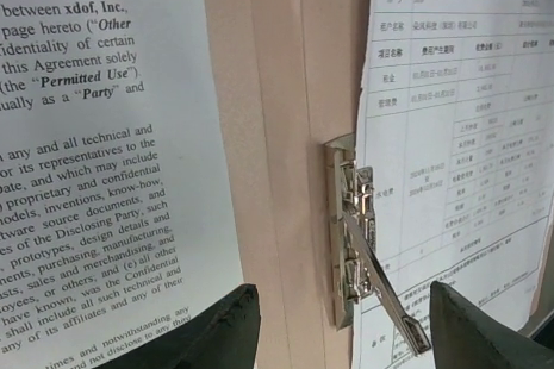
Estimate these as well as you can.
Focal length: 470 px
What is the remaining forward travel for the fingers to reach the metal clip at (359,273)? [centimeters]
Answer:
5.1
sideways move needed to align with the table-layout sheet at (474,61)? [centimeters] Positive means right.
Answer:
6.7
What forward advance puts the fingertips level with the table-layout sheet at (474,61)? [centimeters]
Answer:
13.9
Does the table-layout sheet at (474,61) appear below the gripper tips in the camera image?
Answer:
no
